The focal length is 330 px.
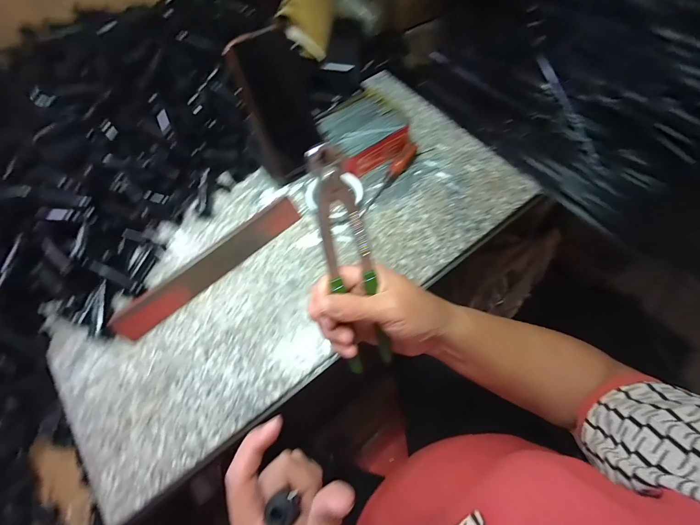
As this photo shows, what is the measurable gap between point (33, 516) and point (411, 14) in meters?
0.95

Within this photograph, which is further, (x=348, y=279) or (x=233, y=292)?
(x=233, y=292)

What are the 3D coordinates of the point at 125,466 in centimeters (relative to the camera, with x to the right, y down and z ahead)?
(-23.1, 20.9, 33.5)

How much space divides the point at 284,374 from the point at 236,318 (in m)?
0.09

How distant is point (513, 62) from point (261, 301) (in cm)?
55.4

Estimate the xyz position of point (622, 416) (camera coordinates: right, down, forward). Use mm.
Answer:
(208, 117, 250)

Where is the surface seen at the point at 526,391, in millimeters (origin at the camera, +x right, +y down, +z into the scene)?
(170, 124, 315)

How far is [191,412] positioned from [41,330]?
220mm

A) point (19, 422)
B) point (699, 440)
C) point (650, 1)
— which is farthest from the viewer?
point (650, 1)

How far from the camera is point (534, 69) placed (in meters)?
0.52

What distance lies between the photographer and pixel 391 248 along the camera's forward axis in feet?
1.43

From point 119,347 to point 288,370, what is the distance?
0.687 ft

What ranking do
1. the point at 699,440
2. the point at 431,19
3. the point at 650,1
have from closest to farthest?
1. the point at 699,440
2. the point at 650,1
3. the point at 431,19

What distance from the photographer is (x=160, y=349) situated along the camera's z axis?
0.39 meters

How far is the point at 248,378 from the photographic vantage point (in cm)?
36.9

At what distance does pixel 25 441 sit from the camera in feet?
1.19

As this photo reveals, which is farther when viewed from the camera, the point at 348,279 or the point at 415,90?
the point at 415,90

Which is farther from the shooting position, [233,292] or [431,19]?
[431,19]

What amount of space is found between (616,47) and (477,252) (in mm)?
520

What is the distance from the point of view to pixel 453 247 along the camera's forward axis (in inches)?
17.04

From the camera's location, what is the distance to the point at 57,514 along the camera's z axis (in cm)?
33.7

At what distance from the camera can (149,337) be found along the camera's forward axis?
0.39m

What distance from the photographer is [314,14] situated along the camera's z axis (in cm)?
55.1
